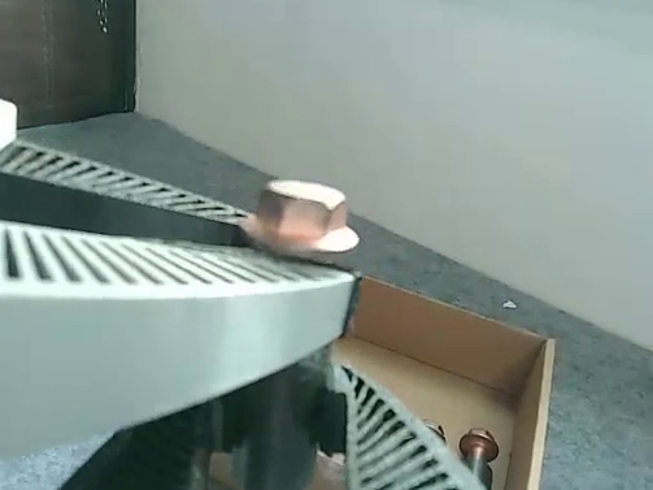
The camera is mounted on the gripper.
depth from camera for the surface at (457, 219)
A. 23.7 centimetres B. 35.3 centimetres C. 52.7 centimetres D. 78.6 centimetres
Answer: C
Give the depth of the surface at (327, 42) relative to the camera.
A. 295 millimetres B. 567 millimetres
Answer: B
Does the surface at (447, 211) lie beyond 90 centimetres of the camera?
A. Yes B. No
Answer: B
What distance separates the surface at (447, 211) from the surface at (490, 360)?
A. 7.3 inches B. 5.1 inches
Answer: A
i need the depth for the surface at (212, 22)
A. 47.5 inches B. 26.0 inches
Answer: B
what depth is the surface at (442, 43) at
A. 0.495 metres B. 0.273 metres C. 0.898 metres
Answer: A
